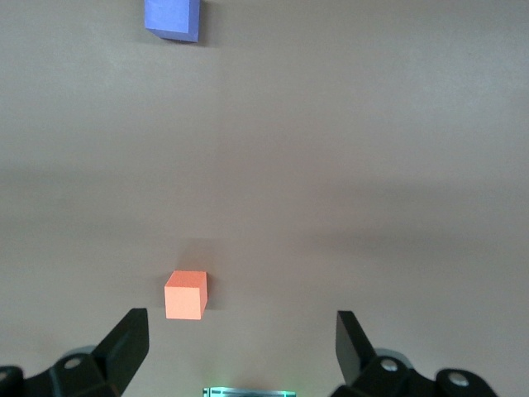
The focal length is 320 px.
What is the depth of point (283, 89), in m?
0.504
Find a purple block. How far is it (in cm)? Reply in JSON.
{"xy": [172, 16], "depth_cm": 42.4}
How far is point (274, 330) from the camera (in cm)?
62.6
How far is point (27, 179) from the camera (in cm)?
54.6
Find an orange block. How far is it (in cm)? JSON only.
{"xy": [186, 294], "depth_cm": 54.1}
